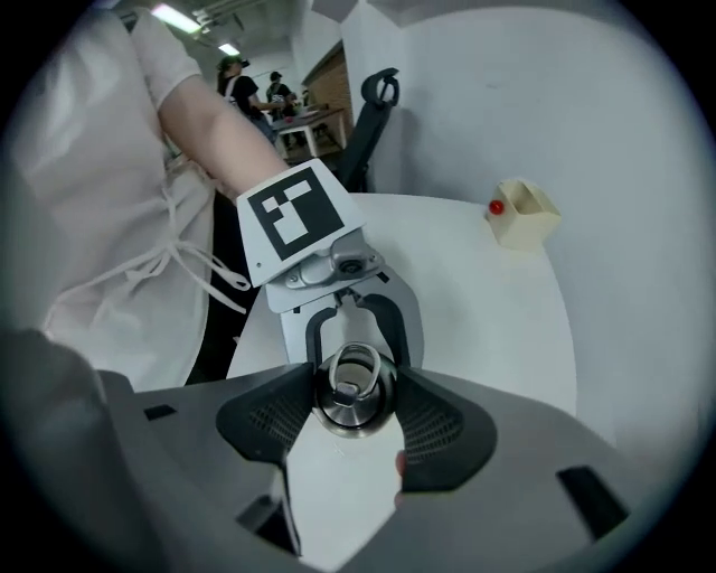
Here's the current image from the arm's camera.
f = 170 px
How far is it from the lid @ (356, 394) over to the surface at (327, 343)? No need to be exact. Spell it out. Answer: seventeen centimetres
What's the z-distance of the lid @ (356, 394) from the camera? No need to be exact. Spell it out. Answer: eight centimetres
Looking at this photo, what's the depth of the surface at (467, 150)? No need to be exact. Spell it out. Answer: fifty centimetres
What depth does the camera see the surface at (410, 331) at? No need to be exact. Spell it out. Answer: fourteen centimetres
